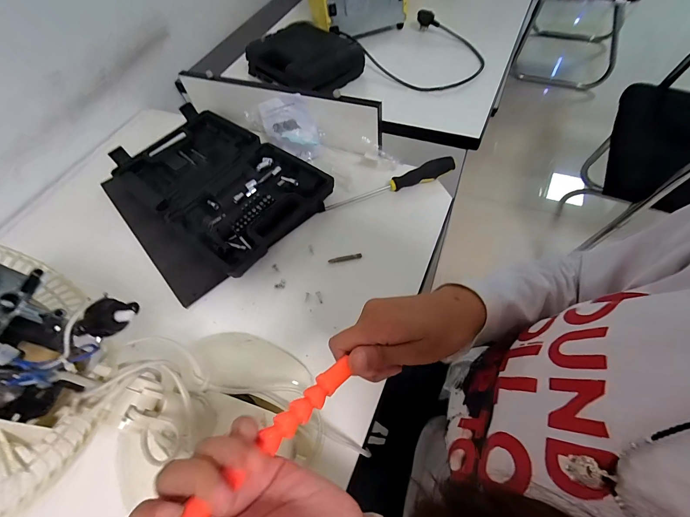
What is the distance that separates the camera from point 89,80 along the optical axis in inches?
24.30

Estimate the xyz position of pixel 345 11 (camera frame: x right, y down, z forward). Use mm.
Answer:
(0, -547, 720)

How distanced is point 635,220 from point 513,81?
1240 mm

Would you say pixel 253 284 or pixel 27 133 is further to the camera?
pixel 27 133

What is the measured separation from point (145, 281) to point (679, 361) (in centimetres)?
53.2

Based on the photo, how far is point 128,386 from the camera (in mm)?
240

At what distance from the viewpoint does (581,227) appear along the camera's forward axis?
1360mm

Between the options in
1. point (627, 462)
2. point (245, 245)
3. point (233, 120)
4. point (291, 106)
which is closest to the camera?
point (627, 462)

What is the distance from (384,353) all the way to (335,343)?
0.123 feet

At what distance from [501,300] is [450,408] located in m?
0.120

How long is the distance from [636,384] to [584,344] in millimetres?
37

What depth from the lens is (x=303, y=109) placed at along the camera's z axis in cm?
54.2

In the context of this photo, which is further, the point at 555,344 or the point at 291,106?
the point at 291,106

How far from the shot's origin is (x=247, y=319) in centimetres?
42.1

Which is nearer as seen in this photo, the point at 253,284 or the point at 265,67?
the point at 253,284

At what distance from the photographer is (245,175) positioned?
20.75 inches

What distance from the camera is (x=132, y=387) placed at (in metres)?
0.241

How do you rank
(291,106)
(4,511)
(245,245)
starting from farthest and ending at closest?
(291,106)
(245,245)
(4,511)

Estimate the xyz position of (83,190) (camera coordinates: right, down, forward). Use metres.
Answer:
(-0.459, -0.120, 0.570)

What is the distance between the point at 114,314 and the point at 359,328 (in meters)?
0.161

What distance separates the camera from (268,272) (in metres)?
0.457

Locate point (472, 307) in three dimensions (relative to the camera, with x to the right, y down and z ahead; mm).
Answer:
(102, 40, 262)

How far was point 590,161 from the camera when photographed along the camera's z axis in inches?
51.42
